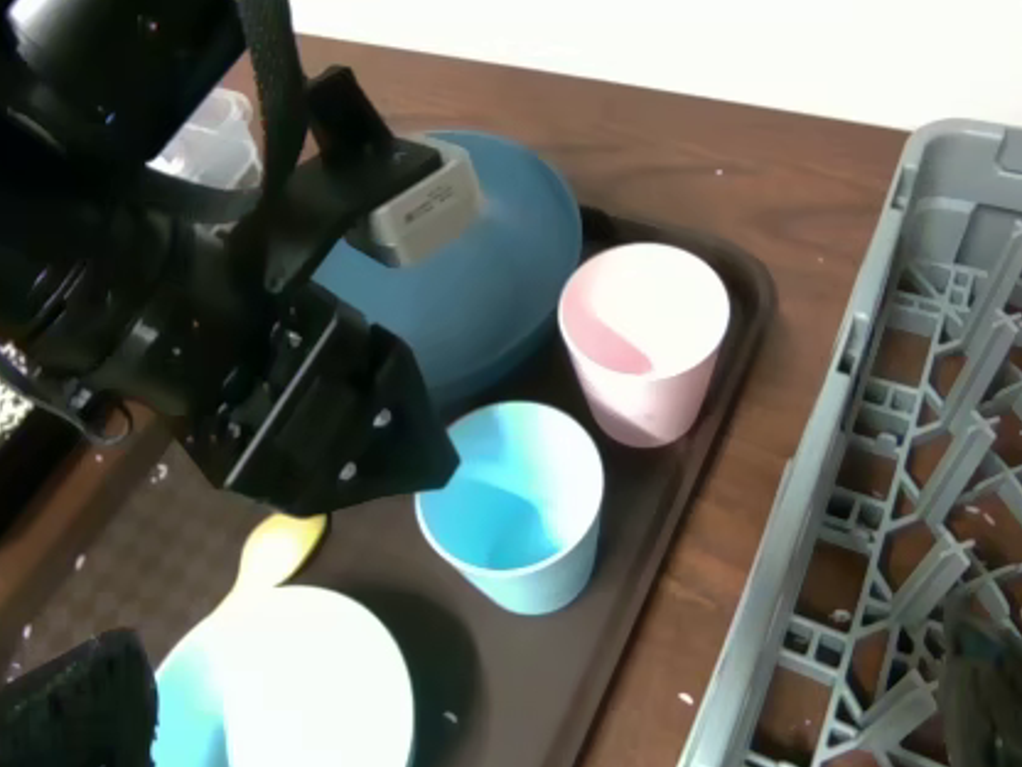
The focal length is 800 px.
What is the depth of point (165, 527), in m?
0.430
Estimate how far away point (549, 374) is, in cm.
44.7
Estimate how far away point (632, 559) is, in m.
0.381
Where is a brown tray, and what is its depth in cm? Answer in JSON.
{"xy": [514, 672], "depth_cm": 36.1}
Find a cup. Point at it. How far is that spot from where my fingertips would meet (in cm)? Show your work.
Where the fingertips would meet: at (528, 694), depth ≈ 9.5 cm
Cup: at (644, 298), depth ≈ 38.5 cm
Ahead = object depth - fingertip depth = 38.5 - 9.5 = 29.0 cm
Right of the fingertips ≈ 5.5 cm
Down from the fingertips ≈ -8.4 cm
Total distance = √(ahead² + right² + down²) = √(29.0² + 5.5² + (-8.4)²) = 30.7 cm
